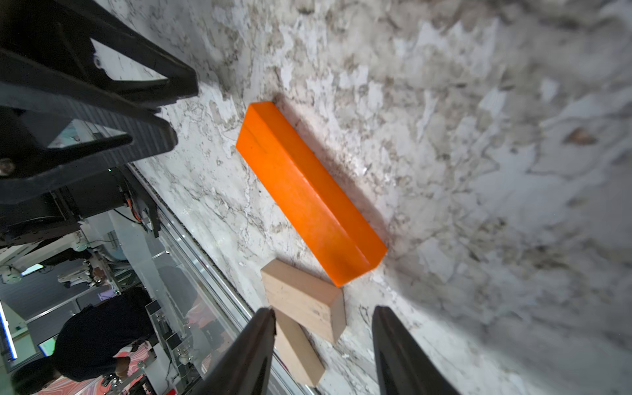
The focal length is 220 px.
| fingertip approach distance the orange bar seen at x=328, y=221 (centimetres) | 1.8 |
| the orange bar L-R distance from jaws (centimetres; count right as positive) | +0.4 |
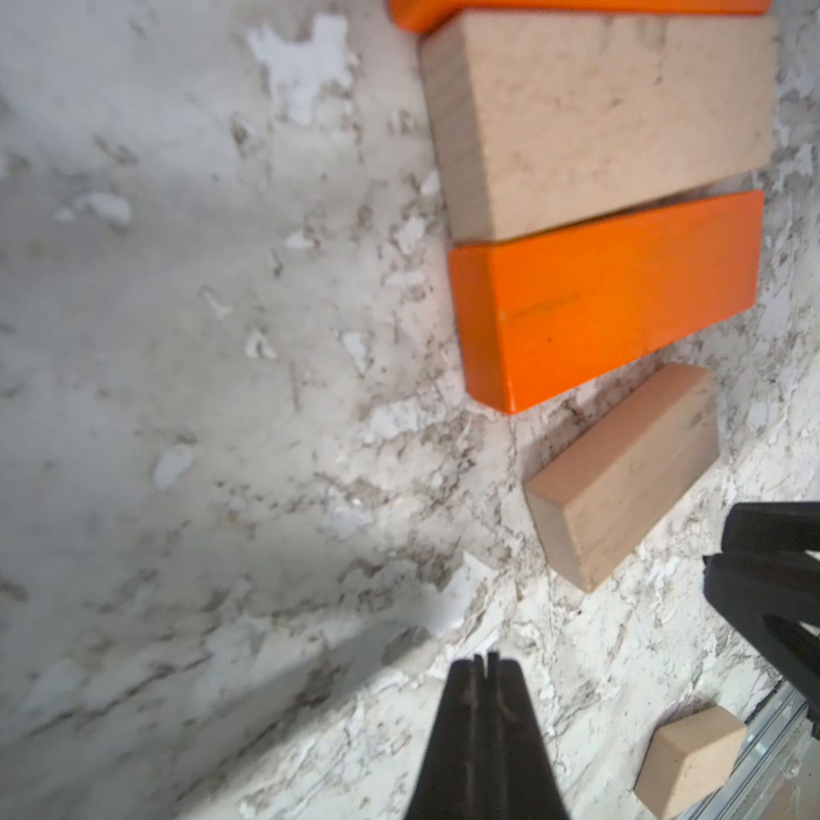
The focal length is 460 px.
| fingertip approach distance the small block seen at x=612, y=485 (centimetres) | 2.8 |
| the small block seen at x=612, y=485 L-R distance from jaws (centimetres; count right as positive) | +3.3 |
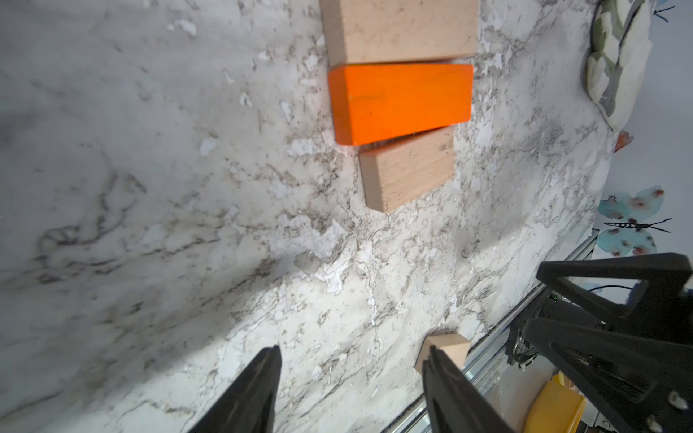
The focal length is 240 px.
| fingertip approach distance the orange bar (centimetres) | 5.9 |
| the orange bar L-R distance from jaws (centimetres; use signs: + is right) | +1.9 |
